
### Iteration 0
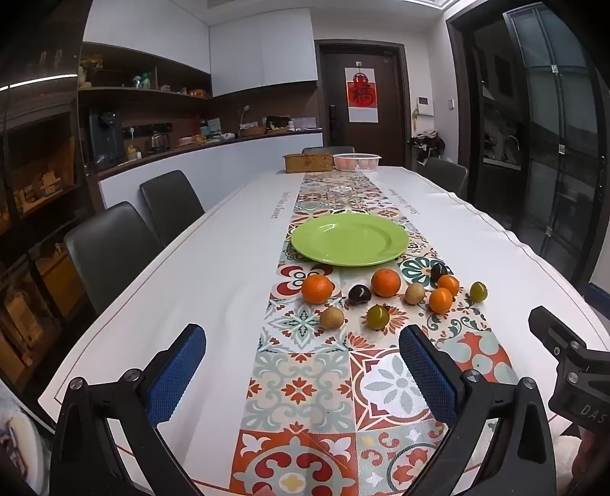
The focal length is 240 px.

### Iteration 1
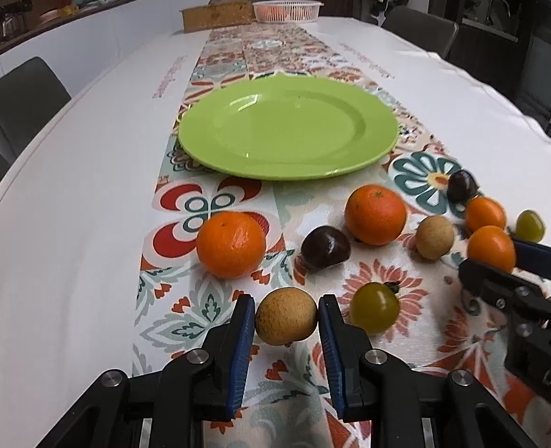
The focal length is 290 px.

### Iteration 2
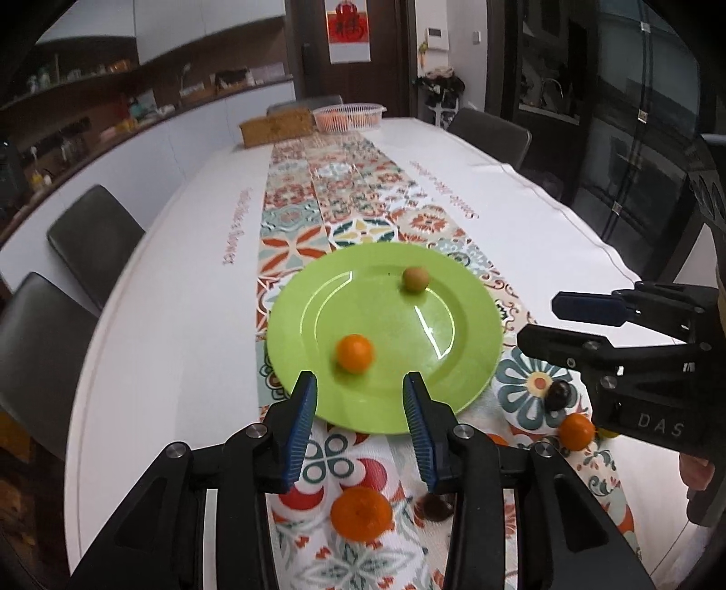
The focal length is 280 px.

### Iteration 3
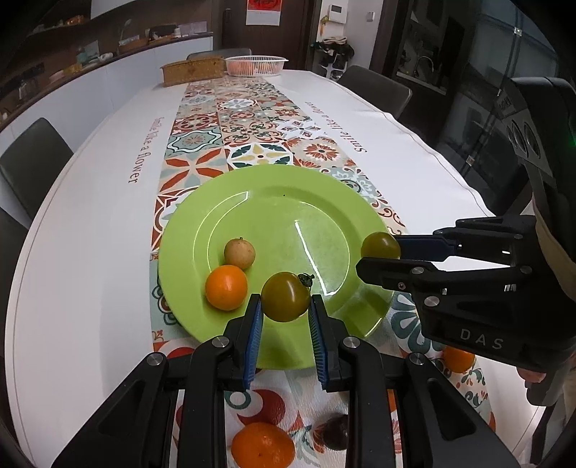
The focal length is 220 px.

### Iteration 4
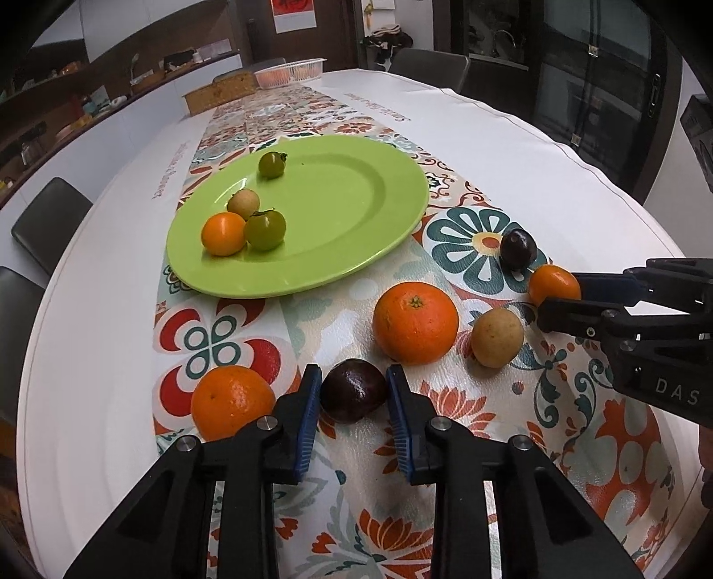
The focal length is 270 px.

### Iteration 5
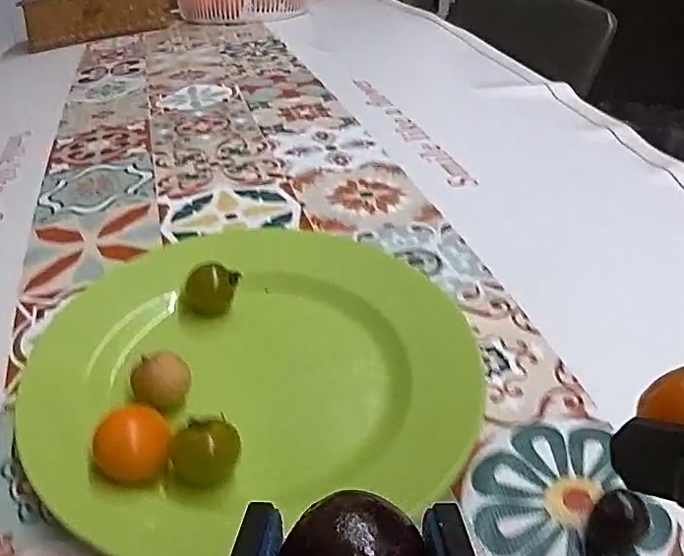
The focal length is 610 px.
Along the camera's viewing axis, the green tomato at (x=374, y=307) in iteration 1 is 13.0 centimeters out.
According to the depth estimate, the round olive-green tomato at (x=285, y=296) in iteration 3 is 10.9 centimeters from the camera.
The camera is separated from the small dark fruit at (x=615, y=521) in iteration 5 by 20.3 centimeters.
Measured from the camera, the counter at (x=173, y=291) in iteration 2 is 33.2 centimeters away.
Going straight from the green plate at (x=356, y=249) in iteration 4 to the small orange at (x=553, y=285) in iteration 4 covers 11.7 centimeters.
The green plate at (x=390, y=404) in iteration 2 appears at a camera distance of 20.3 centimeters.
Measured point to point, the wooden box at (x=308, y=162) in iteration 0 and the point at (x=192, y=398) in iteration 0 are 119.0 centimeters apart.
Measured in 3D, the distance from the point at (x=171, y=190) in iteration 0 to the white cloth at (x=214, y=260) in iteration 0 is 89.8 centimeters.
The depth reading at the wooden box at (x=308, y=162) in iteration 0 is 117.2 centimeters.
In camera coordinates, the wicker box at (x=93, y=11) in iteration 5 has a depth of 89.4 centimeters.
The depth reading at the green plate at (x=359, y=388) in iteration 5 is 27.9 centimeters.
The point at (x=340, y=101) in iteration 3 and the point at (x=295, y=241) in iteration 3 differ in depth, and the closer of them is the point at (x=295, y=241) in iteration 3.
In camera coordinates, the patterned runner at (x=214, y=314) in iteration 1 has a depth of 15.7 centimeters.
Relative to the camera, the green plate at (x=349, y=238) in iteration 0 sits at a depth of 44.8 centimeters.
